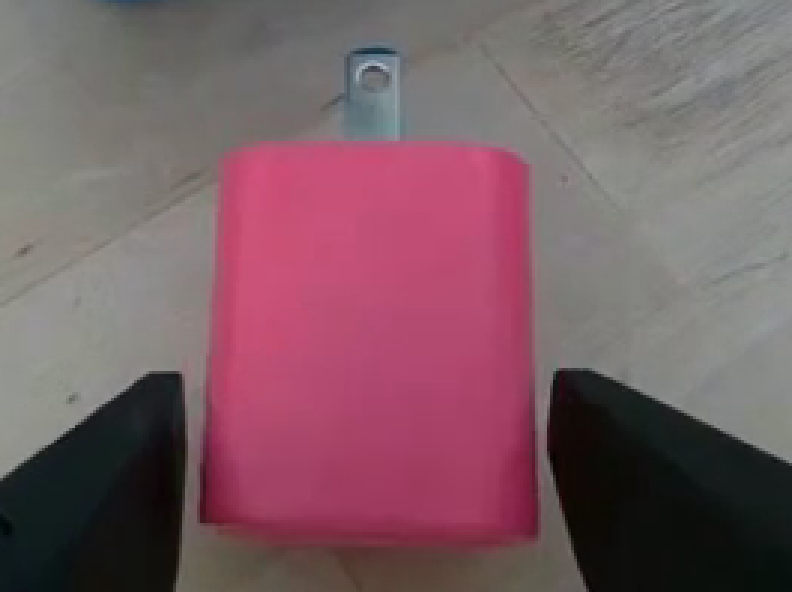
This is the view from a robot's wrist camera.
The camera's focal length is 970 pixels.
Edge to edge, how wide is the pink plug block in meters? -> Something like 0.03 meters.
Where along the depth axis is the pink plug block, counting from the camera in meters? -> Looks like 0.09 meters.
